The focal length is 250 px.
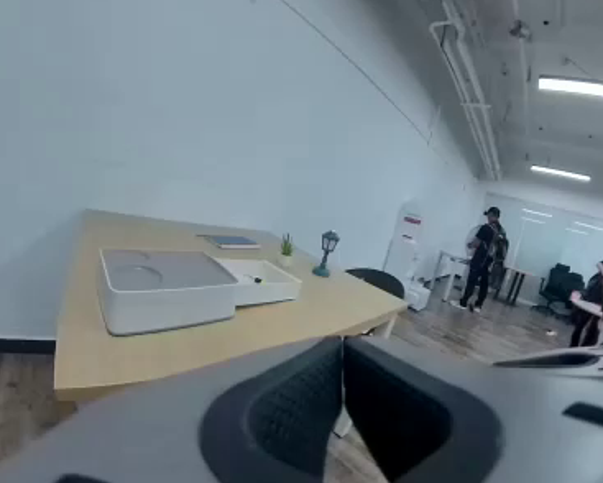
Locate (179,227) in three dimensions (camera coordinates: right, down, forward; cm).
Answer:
(-57.9, -5.7, 114.4)

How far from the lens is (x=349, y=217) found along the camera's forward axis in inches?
86.29

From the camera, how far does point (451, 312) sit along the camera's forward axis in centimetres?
328.4

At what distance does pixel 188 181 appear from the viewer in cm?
121.4

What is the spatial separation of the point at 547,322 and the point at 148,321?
6.012 metres

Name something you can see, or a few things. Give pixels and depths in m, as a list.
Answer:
- box (166, 288): 0.431 m

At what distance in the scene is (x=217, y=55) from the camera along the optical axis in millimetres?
1057

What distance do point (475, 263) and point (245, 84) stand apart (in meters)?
3.829

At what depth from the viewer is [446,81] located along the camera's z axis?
2.752 m

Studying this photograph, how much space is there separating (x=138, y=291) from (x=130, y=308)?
1.29 inches

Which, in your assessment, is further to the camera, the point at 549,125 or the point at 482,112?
the point at 549,125

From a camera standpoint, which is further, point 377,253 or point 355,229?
point 377,253

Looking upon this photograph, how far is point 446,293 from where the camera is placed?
371.0 centimetres

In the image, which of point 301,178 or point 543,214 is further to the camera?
point 543,214

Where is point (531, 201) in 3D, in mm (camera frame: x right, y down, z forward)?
(5286, -802, 4241)

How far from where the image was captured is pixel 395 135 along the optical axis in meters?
2.300

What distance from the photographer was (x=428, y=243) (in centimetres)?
375.7

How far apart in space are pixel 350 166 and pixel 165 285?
1.843 m
